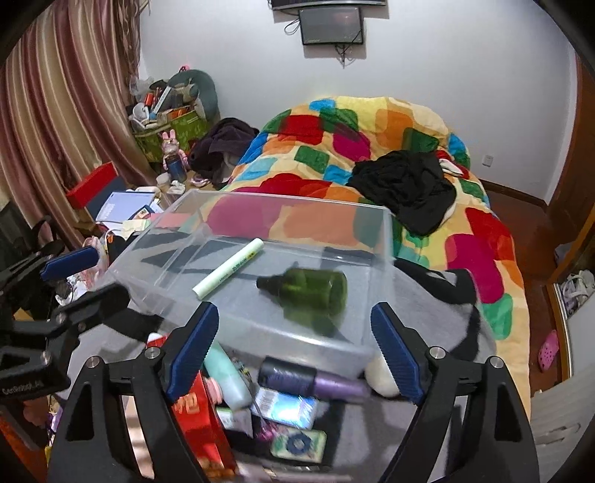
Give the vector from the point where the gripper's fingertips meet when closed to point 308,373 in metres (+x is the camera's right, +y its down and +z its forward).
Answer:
(0.011, 0.059, 0.025)

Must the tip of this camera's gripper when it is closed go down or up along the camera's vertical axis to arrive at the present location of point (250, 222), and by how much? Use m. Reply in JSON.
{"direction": "up", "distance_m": 0.067}

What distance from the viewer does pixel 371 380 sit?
0.484 ft

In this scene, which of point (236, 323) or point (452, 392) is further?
point (236, 323)

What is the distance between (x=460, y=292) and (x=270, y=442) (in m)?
0.242

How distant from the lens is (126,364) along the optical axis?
60mm

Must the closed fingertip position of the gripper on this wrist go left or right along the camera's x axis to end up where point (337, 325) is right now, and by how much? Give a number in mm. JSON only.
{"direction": "right", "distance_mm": 42}

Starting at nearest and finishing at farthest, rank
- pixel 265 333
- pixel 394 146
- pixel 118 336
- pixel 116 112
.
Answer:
1. pixel 265 333
2. pixel 118 336
3. pixel 394 146
4. pixel 116 112

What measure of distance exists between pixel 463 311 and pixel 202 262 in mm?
323

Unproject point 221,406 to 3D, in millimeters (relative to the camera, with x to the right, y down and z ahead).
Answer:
(-57, 130, 146)

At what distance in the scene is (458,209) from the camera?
47.4 centimetres

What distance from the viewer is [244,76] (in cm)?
134.7

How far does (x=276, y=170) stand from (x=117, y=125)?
1.618 m

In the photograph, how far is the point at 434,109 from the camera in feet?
3.827

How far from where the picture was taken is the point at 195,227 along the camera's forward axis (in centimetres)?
30.8

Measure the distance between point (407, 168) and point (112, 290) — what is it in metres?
0.679

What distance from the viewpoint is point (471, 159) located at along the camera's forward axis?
4.279 ft

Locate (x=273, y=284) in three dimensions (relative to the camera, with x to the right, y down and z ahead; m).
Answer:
(-0.020, 0.039, 0.234)

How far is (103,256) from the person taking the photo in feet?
1.966

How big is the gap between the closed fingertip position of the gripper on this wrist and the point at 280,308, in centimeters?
10.4

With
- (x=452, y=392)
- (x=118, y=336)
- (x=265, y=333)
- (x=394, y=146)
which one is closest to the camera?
(x=452, y=392)

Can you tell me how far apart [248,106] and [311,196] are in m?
1.487

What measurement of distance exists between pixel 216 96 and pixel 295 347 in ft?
6.238

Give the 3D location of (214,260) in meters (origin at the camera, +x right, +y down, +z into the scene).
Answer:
(-0.103, 0.019, 0.289)

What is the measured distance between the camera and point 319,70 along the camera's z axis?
122.3cm

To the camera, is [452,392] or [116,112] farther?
[116,112]

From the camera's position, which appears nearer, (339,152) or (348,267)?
(348,267)
